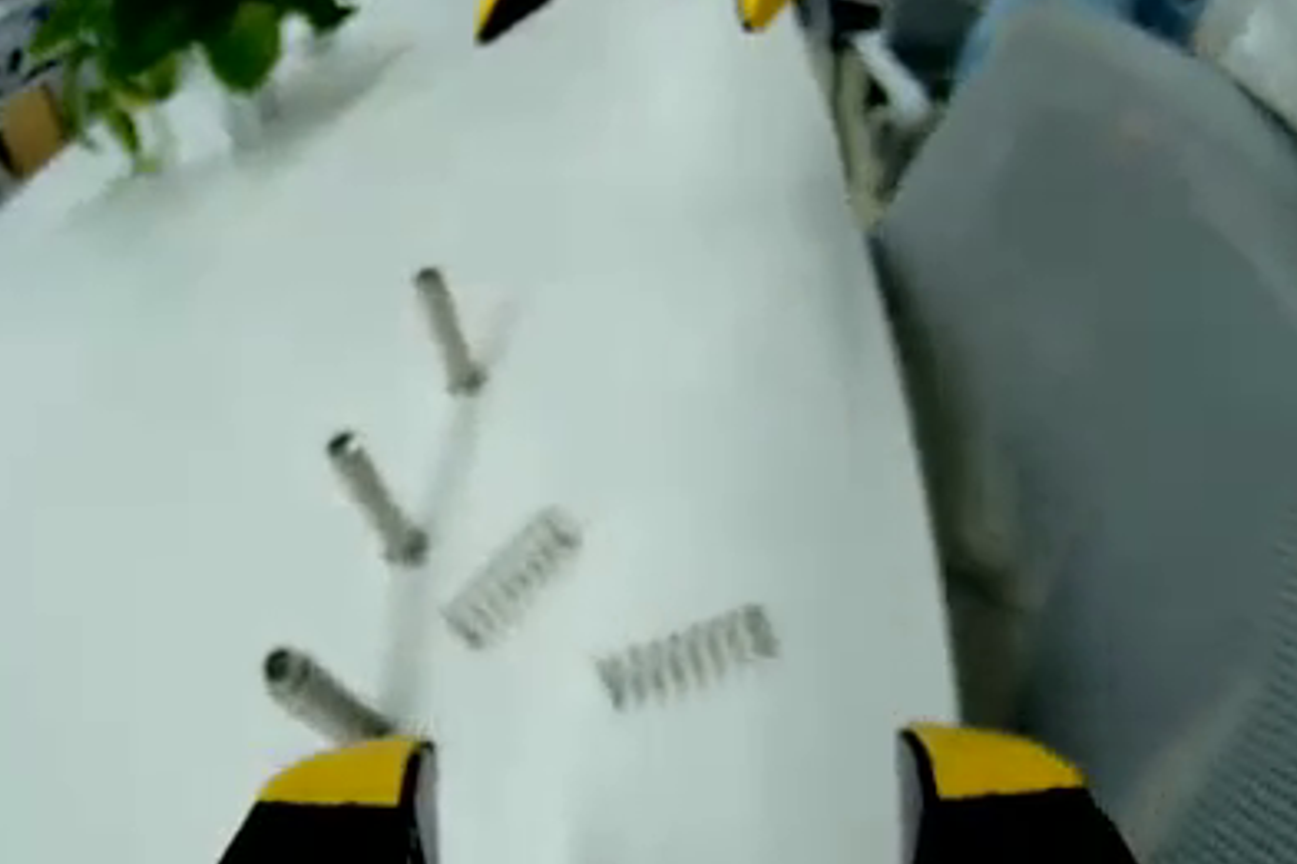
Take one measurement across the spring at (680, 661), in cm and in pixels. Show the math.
Physical size ≈ 5.4 cm
Edge pixels: (606, 688), (772, 629)
Apparent size = √((772 − 606)² + (688 − 629)²) = 176 px
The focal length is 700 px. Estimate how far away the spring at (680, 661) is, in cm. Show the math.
Depth = focal length × physical size / apparent size = 700 × 5.4 / 176 = 21.5 cm
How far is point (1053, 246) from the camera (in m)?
0.232
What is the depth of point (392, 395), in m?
0.300
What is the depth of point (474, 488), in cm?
25.9
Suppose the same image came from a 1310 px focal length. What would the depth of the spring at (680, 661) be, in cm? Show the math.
Depth = focal length × physical size / apparent size = 1310 × 5.4 / 176 = 40.2 cm
